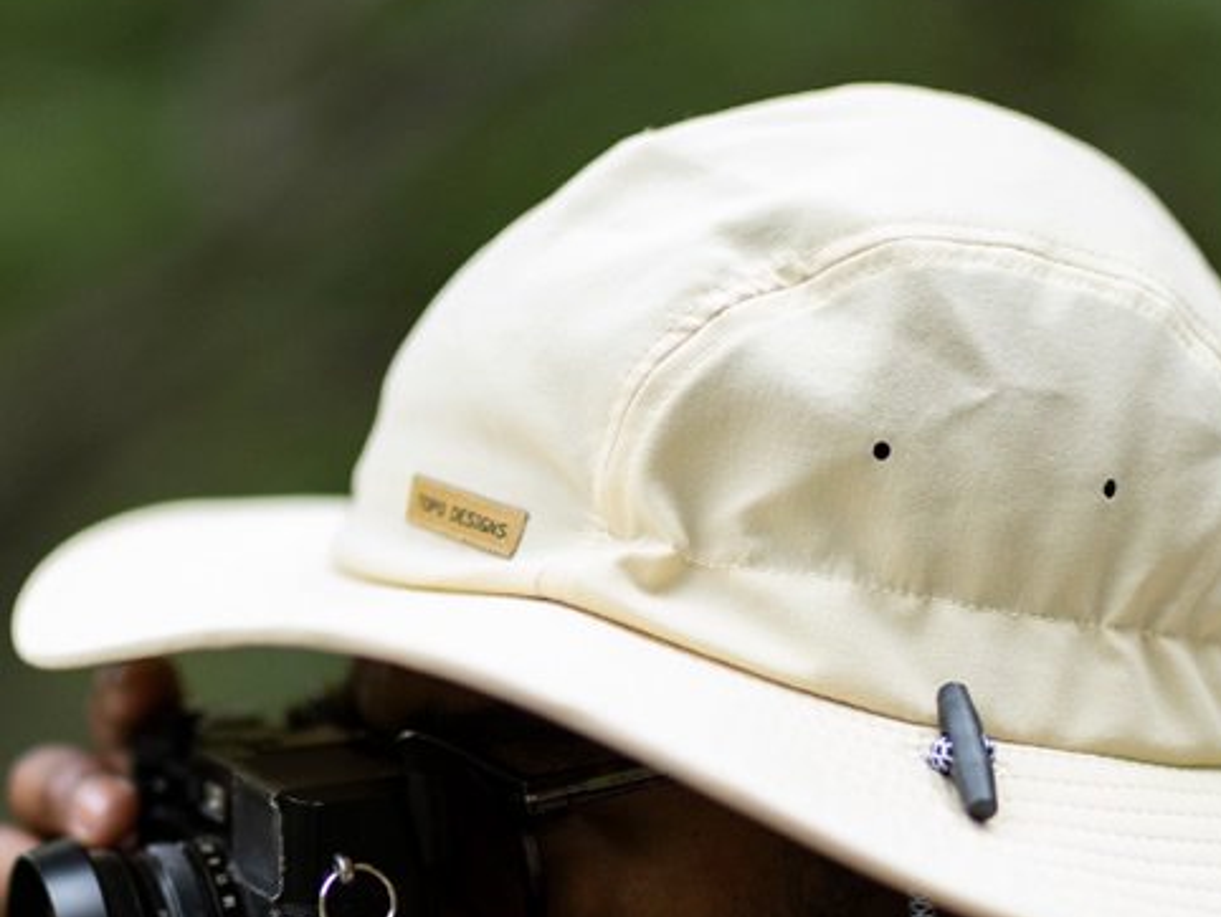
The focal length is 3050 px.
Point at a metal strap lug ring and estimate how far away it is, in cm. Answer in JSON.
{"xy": [348, 877], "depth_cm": 64.5}
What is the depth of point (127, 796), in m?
0.758
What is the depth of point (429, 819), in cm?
66.9
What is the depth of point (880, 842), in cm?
56.0
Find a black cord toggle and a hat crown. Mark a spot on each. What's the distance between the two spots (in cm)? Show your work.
Black cord toggle: at (966, 753), depth ≈ 58.8 cm
Hat crown: at (875, 429), depth ≈ 61.2 cm
Offset in the image plane ≈ 6.7 cm
Depth offset = 61.2 − 58.8 = 2.4 cm
Straight-line distance = √(offset in the image plane² + depth offset²) = √(6.7² + 2.4²) = 7.1 cm
